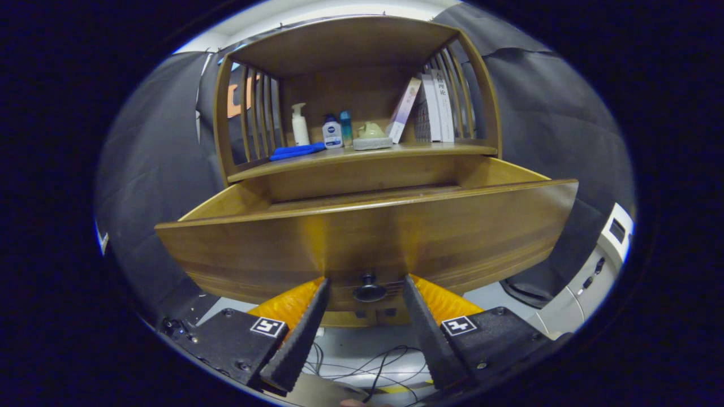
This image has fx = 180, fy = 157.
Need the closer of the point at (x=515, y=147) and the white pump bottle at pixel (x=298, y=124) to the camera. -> The white pump bottle at pixel (x=298, y=124)
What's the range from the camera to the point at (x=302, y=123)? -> 491mm
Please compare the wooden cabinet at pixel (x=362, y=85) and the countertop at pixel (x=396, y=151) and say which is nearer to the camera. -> The countertop
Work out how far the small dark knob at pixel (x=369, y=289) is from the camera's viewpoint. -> 131mm
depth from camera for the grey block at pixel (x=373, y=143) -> 306mm
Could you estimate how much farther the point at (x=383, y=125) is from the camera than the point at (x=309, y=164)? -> 286mm
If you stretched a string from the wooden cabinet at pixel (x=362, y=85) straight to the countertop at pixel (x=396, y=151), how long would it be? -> 441mm
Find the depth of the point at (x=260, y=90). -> 363mm
